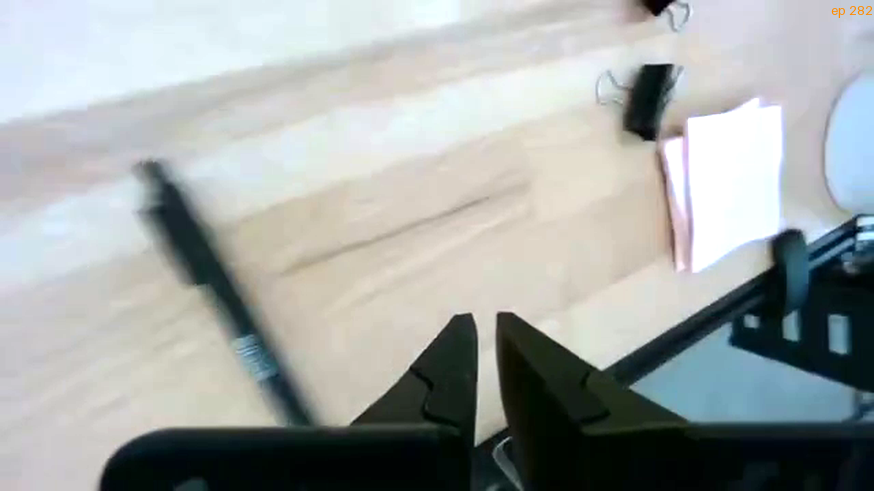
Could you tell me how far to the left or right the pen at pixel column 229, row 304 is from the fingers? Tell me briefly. 3.5 inches to the left, approximately.
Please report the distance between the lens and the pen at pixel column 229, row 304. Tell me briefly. The pen at pixel column 229, row 304 sits about 6.5 inches away.
